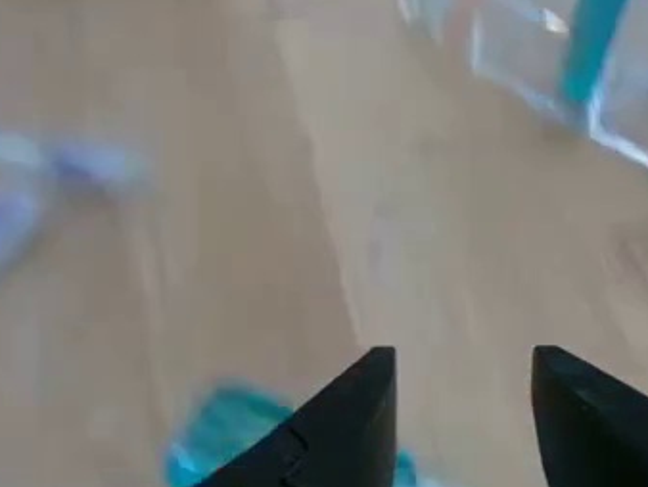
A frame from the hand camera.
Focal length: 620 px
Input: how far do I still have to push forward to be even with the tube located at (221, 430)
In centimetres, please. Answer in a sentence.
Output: Depth-wise, along the approach, the tube located at (221, 430) lies in front of the fingers by 5.3cm.
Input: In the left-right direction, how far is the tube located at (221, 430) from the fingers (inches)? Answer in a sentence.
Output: With respect to the gripper tips, the lateral displacement of the tube located at (221, 430) is 2.5in left.
